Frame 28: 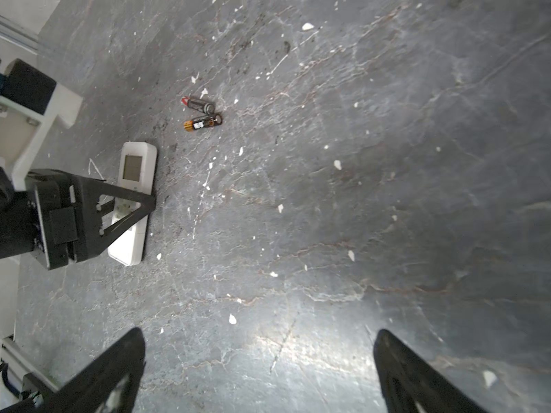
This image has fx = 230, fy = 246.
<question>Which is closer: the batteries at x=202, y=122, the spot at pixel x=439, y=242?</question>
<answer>spot at pixel x=439, y=242</answer>
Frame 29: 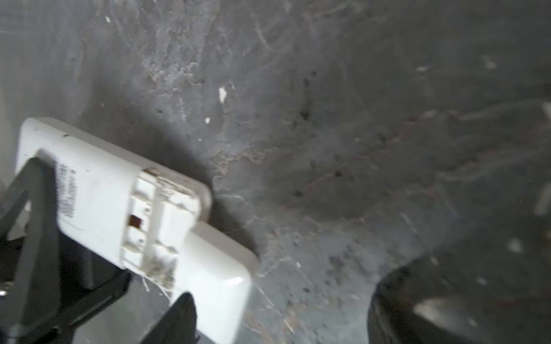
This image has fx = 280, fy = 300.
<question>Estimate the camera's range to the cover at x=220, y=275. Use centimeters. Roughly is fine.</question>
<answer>13</answer>
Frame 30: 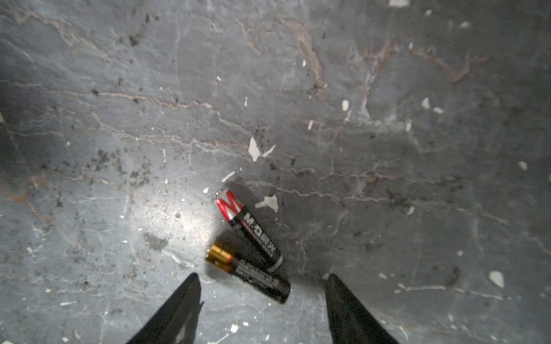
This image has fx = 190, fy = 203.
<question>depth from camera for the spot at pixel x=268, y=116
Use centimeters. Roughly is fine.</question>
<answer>8</answer>
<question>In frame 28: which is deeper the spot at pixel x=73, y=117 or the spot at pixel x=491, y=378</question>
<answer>spot at pixel x=73, y=117</answer>
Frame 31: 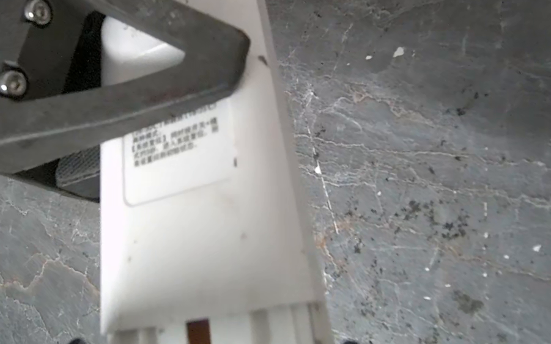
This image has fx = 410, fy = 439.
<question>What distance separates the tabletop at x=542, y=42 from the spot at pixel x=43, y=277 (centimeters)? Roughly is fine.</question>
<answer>38</answer>
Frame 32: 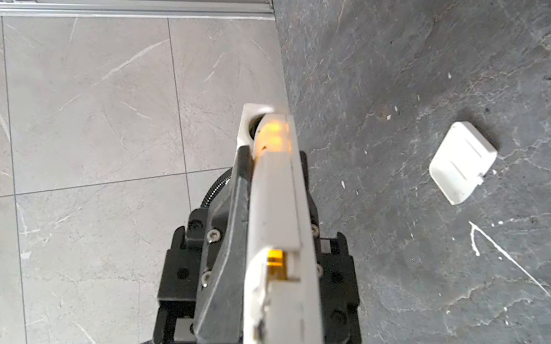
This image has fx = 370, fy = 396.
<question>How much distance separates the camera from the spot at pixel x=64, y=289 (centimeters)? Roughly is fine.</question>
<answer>58</answer>
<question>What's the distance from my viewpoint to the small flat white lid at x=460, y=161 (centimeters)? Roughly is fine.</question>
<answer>29</answer>
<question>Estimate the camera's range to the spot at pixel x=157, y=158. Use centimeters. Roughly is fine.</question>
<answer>64</answer>
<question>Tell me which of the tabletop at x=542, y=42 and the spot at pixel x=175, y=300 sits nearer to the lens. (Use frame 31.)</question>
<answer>spot at pixel x=175, y=300</answer>
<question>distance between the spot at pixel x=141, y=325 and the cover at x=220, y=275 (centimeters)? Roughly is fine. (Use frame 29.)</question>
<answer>16</answer>
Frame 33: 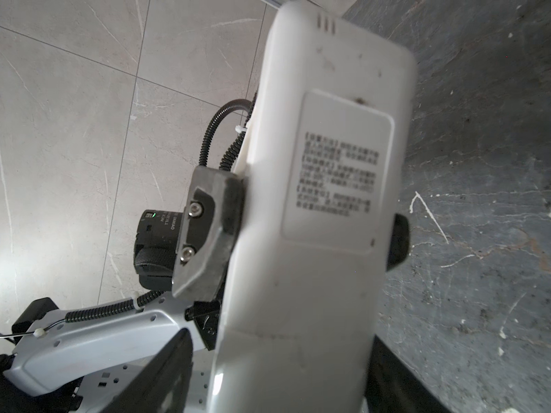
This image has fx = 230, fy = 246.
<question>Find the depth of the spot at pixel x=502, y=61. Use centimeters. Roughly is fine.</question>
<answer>22</answer>
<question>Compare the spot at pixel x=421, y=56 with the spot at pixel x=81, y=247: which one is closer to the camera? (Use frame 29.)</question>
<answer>spot at pixel x=421, y=56</answer>
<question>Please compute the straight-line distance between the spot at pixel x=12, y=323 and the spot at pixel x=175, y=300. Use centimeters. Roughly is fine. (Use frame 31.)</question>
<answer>35</answer>
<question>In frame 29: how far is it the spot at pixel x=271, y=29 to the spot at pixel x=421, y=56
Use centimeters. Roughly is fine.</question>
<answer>5</answer>
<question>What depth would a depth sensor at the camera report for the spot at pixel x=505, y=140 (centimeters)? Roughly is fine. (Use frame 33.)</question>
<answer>21</answer>
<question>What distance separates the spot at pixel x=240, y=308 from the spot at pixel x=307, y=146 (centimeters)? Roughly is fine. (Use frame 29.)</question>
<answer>8</answer>
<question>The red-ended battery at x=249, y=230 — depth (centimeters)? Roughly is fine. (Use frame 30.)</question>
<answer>9</answer>
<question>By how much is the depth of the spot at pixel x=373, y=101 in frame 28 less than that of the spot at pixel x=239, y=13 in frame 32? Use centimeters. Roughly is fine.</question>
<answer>55</answer>
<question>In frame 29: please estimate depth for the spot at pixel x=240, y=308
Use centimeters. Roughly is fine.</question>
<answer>13</answer>
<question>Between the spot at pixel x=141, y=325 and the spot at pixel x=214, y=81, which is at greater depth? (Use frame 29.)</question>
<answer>spot at pixel x=141, y=325</answer>
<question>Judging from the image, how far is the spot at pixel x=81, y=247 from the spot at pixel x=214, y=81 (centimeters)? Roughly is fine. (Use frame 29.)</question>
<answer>13</answer>
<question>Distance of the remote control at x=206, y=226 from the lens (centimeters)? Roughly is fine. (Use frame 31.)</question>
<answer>9</answer>
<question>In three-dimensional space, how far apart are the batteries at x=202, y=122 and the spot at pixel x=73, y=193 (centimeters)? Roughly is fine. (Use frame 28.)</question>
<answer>13</answer>
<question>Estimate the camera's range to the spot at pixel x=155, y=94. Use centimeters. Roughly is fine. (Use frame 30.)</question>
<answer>9</answer>
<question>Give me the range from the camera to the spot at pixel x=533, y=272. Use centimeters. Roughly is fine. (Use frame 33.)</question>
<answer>17</answer>
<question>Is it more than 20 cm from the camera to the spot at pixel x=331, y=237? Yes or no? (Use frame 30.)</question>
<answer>no</answer>
